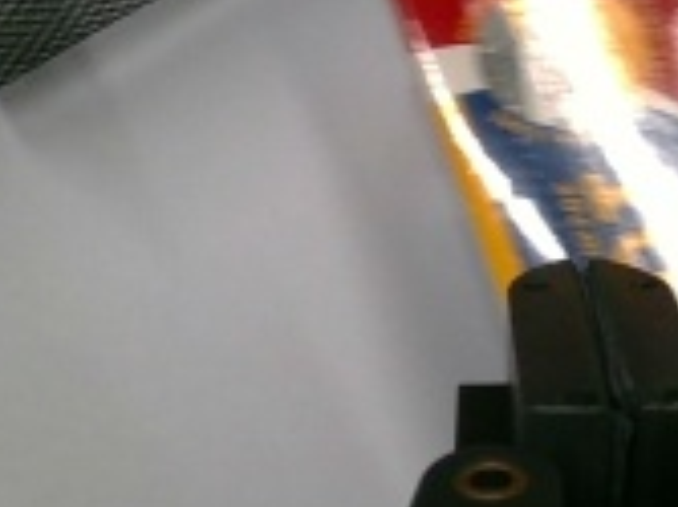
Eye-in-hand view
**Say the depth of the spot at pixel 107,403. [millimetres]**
216 millimetres

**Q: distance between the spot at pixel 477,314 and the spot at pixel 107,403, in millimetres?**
88 millimetres

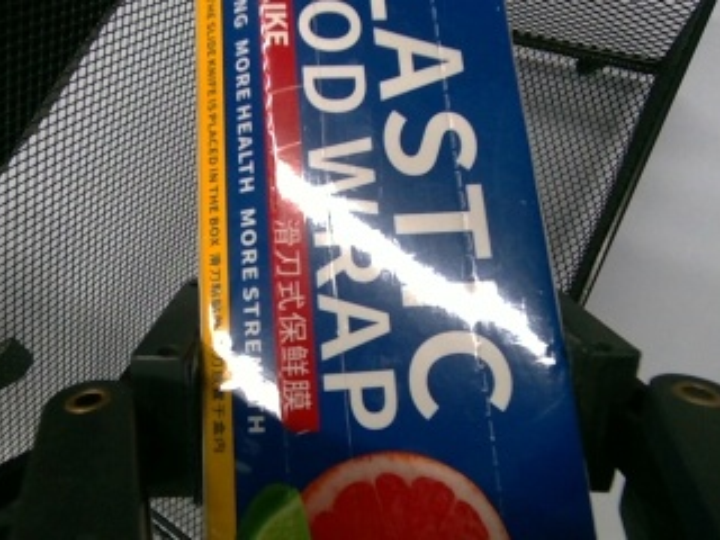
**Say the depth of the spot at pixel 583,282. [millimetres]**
167 millimetres

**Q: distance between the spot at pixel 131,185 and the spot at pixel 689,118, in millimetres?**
303 millimetres

